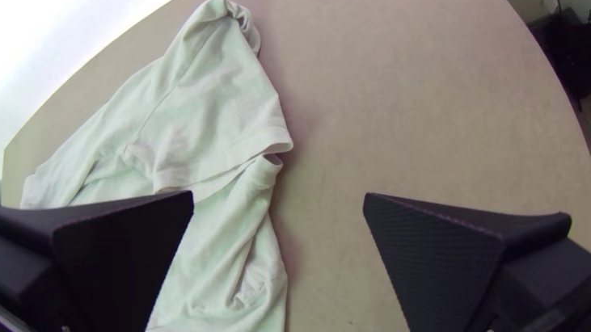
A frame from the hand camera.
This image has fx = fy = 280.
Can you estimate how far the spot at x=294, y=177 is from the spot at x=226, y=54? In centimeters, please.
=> 16.0 centimeters
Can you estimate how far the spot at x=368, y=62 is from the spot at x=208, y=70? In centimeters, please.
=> 17.1 centimeters
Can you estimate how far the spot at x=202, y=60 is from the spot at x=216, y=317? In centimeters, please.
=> 27.4 centimeters
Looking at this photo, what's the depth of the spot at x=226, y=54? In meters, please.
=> 0.287 meters
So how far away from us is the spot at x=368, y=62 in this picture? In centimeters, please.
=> 24.6 centimeters
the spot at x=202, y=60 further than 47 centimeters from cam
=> no
